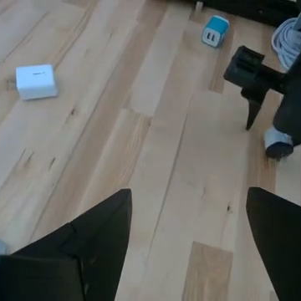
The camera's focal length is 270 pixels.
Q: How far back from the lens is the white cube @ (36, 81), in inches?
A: approximately 13.5in
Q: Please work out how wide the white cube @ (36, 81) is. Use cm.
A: approximately 4.7cm
